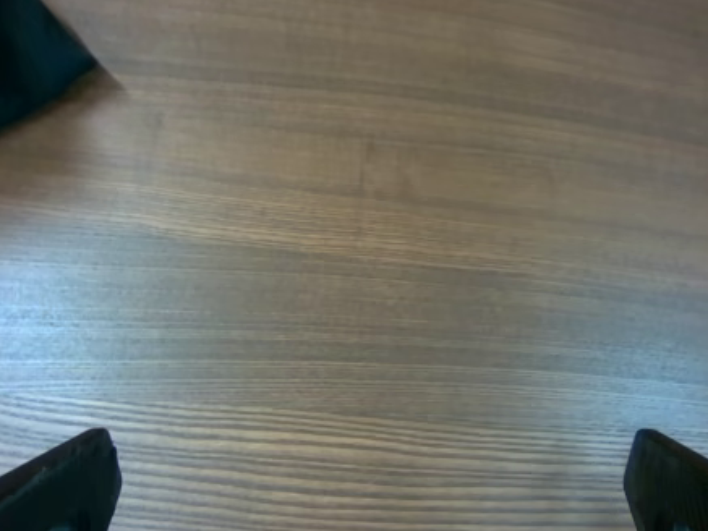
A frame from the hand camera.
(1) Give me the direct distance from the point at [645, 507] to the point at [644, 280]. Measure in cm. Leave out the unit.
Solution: 41.4
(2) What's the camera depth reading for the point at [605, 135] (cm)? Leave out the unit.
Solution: 48.3
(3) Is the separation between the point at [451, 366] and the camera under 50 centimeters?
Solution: Yes.
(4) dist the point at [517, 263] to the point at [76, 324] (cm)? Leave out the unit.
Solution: 33.5
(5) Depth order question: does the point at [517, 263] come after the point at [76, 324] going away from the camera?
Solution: Yes.
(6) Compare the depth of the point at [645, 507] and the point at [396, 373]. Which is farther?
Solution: point at [396, 373]
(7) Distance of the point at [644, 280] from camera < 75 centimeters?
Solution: Yes.
